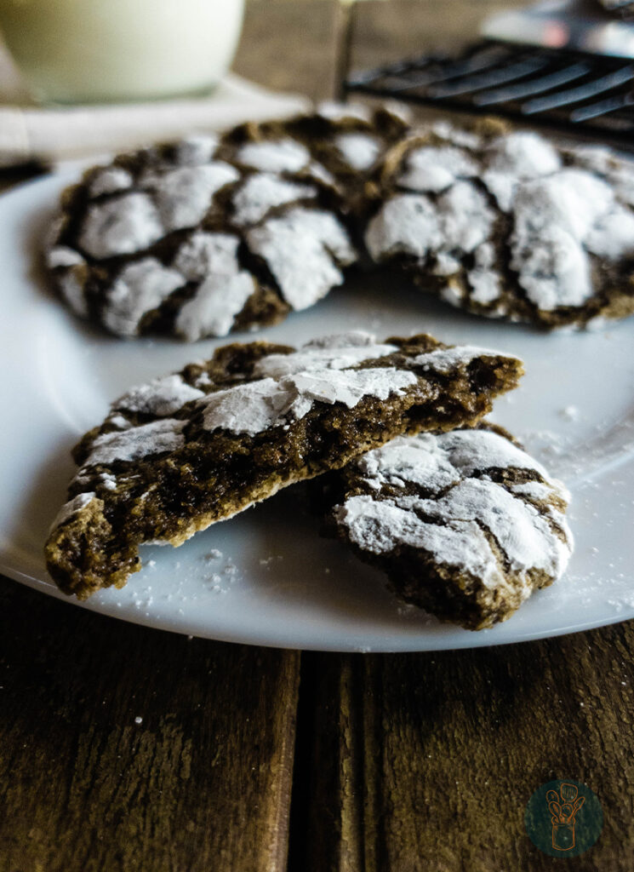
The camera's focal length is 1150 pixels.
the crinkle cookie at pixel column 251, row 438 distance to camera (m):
0.160
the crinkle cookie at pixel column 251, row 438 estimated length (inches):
2.8
